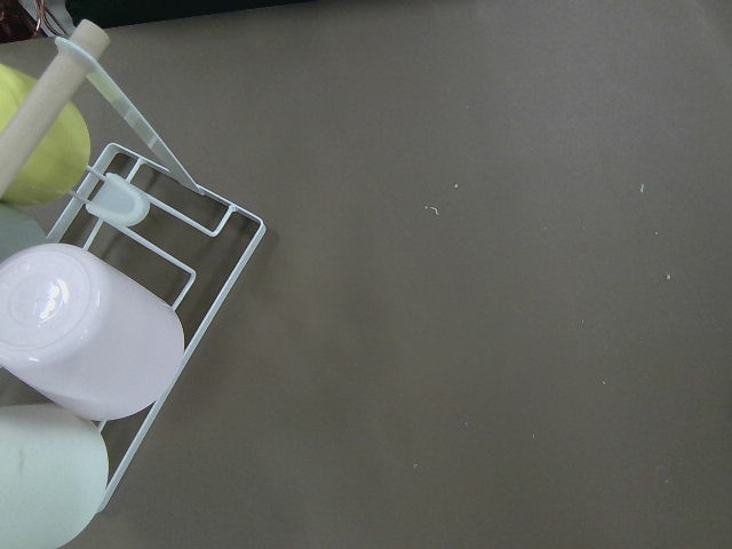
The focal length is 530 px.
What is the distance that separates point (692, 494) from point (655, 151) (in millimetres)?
258

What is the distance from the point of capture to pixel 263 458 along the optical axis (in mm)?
368

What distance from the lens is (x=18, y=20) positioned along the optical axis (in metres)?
0.464

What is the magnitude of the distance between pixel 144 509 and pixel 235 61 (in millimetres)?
339

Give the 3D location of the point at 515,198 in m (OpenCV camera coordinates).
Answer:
(0.115, -0.061, 0.410)

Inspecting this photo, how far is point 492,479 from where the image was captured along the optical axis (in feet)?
1.213

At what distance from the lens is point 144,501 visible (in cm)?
36.0

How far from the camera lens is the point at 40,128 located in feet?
0.750

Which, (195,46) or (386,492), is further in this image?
(195,46)

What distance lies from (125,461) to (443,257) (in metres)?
0.265

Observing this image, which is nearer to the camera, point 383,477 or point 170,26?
point 383,477

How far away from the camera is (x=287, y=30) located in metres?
0.432

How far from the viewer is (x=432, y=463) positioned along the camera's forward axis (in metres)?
0.371

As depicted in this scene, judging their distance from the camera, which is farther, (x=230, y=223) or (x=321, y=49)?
(x=321, y=49)

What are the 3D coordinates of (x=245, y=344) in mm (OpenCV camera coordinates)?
(-87, 48, 382)

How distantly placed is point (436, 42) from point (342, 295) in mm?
222

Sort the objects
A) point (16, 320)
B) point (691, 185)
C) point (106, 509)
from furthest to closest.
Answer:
point (691, 185) → point (106, 509) → point (16, 320)

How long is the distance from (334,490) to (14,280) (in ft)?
0.781

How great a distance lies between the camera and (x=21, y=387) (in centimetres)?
36.9

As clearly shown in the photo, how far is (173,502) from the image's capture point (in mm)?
360

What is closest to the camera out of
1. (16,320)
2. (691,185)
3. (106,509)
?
(16,320)

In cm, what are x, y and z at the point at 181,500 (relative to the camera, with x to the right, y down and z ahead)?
(-12.6, 15.1, 36.1)
